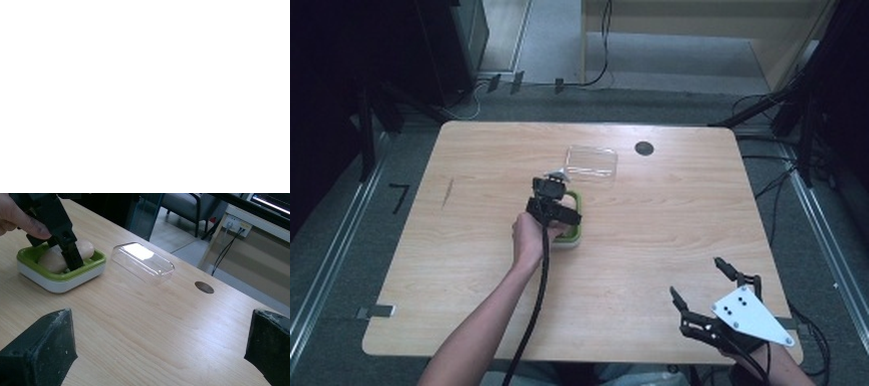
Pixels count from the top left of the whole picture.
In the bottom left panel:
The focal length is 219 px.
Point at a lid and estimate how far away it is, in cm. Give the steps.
Pixel: (141, 260)
Edge pixels: (118, 246), (168, 278)
Size in pixels = sqrt((168 - 118)**2 + (278 - 246)**2) = 59 px
Physical size ~ 12.6 cm
Depth = focal length * physical size / size in pixels = 219 * 12.6 / 59 = 46.8 cm
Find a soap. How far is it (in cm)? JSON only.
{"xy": [57, 258], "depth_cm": 33.0}
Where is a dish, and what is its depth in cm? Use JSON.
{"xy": [44, 277], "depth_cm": 31.5}
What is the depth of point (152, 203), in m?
1.325
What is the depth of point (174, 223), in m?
2.884
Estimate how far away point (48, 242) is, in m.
0.354
